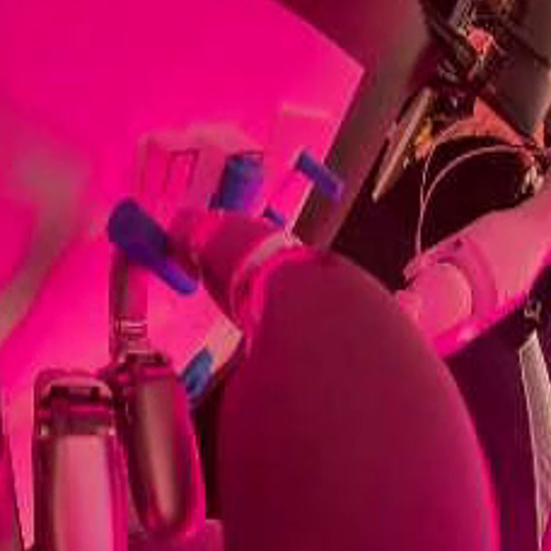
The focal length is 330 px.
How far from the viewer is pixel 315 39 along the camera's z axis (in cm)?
21.5

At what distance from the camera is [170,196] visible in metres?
0.147

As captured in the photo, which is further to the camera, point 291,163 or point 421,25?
point 421,25

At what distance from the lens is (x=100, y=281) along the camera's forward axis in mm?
147

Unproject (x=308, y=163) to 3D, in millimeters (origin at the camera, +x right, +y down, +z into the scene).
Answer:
(29, -77, 279)

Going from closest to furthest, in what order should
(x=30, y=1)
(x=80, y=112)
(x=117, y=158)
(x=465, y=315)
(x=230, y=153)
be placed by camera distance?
(x=30, y=1), (x=80, y=112), (x=117, y=158), (x=230, y=153), (x=465, y=315)

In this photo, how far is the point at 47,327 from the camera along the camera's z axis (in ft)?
0.413

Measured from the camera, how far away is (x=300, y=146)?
11.38 inches

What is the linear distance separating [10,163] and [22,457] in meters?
0.152

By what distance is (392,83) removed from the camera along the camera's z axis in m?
0.484

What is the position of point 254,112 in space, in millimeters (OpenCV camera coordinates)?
(-10, -81, 197)

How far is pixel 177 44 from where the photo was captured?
4.72 inches

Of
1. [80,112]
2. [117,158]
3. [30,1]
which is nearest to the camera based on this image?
[30,1]

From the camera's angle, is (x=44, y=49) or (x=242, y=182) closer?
(x=44, y=49)

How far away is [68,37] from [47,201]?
0.048m

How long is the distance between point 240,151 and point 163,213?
51 millimetres

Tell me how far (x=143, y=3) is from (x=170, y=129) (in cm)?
5.1

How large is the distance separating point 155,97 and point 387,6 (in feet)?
0.979

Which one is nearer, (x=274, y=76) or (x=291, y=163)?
(x=274, y=76)

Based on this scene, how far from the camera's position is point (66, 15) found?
75 millimetres

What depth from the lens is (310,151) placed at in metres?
0.312

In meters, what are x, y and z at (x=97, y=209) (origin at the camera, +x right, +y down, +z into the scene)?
(-0.074, -0.025, 0.124)
